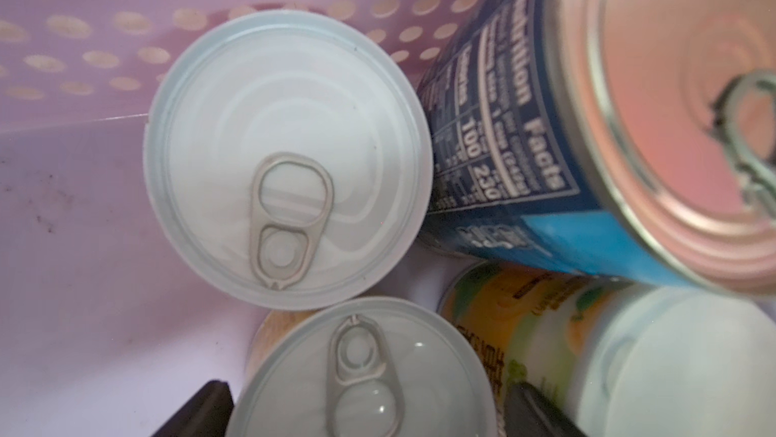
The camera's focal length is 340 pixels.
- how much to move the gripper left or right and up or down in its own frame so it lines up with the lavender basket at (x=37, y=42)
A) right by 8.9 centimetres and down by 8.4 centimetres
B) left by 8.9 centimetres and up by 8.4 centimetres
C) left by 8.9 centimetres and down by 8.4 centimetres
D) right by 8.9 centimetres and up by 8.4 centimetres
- B
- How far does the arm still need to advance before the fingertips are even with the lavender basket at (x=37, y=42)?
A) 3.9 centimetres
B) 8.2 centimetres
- A
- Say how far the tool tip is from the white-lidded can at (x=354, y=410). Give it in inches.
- 0.2 inches
